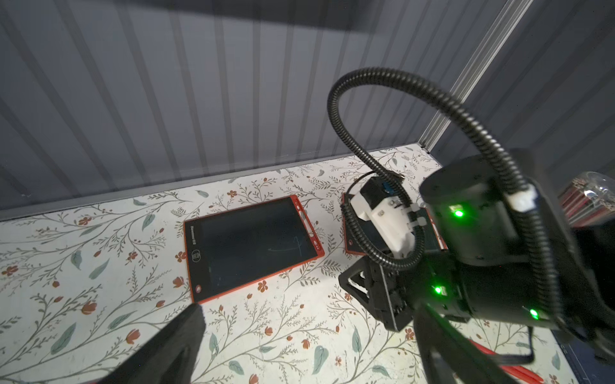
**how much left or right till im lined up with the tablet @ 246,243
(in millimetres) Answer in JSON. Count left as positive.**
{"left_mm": 108}

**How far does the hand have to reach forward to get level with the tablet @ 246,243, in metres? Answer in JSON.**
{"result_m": 0.241}

